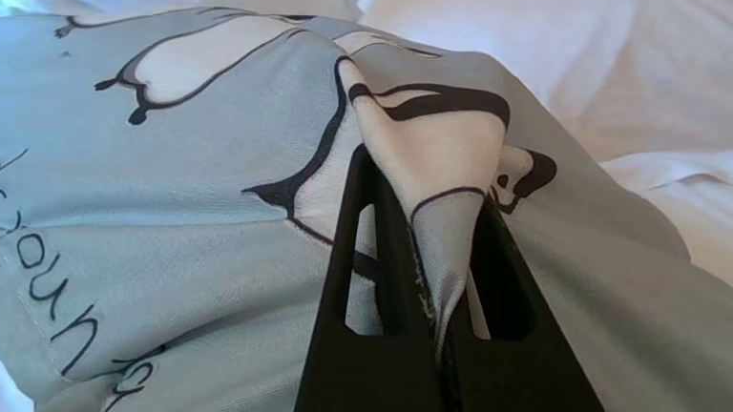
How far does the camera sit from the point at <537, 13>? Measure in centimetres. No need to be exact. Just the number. 58
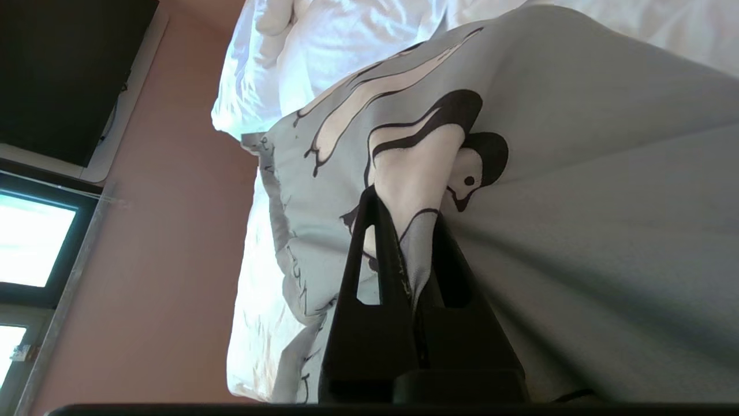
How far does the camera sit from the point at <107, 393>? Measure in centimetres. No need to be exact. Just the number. 165
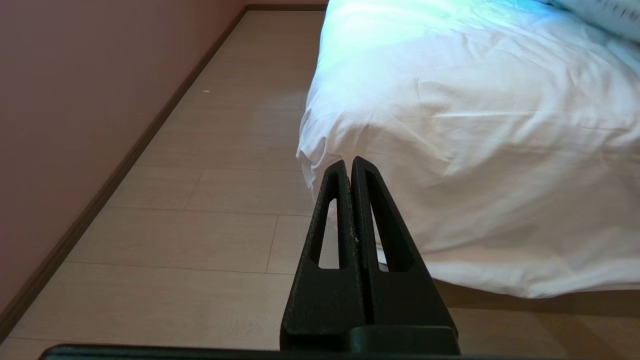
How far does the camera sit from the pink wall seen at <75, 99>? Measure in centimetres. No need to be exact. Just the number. 92
